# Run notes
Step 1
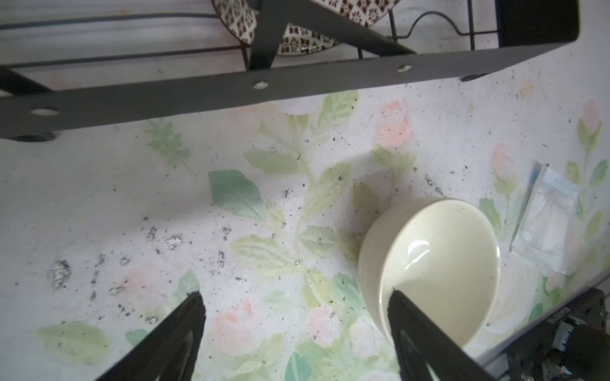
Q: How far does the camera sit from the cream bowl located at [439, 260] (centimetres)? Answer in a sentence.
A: From the look of it, the cream bowl located at [439, 260] is 19.8 centimeters from the camera.
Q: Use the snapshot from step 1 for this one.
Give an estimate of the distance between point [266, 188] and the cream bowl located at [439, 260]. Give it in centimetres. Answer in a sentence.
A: The direct distance between point [266, 188] and the cream bowl located at [439, 260] works out to 17.0 centimeters.
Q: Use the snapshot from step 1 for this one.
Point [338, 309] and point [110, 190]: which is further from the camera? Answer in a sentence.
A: Of point [338, 309] and point [110, 190], the one farther from the camera is point [338, 309].
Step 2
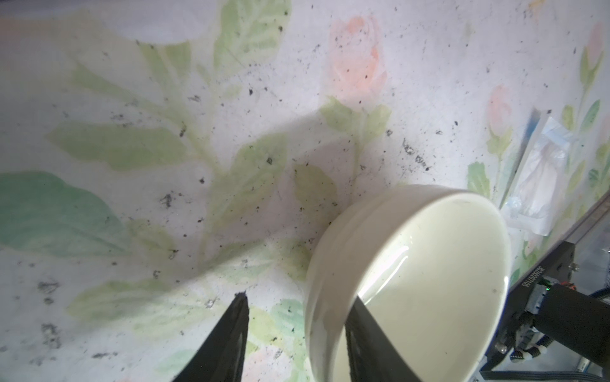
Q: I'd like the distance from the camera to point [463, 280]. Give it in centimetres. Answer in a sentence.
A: Point [463, 280] lies at roughly 12.6 centimeters from the camera.
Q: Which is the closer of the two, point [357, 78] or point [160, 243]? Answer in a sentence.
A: Comparing point [357, 78] with point [160, 243], the nearer to the camera is point [160, 243].
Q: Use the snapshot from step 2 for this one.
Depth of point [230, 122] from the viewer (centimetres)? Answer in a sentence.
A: The depth at point [230, 122] is 10.6 centimeters.
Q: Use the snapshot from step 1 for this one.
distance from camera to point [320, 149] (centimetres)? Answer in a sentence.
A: The photo places point [320, 149] at a depth of 19.0 centimeters.
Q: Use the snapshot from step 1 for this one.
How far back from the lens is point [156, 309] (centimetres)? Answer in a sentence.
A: The photo places point [156, 309] at a depth of 15.9 centimeters.
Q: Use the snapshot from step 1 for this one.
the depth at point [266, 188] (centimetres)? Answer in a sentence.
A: The z-distance from the camera to point [266, 188] is 17.8 centimeters.
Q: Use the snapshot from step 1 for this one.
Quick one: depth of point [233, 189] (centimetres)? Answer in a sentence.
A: Along the camera's viewing axis, point [233, 189] is 17.1 centimeters out.
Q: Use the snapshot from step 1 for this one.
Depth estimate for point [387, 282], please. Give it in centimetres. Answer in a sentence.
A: Looking through the camera, point [387, 282] is about 20.0 centimeters away.
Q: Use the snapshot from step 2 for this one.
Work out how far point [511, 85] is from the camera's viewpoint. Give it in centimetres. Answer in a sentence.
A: The estimated depth of point [511, 85] from the camera is 19.3 centimeters.
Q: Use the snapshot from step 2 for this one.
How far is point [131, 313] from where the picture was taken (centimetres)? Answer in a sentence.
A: Relative to the camera, point [131, 313] sits at a depth of 10.3 centimeters.
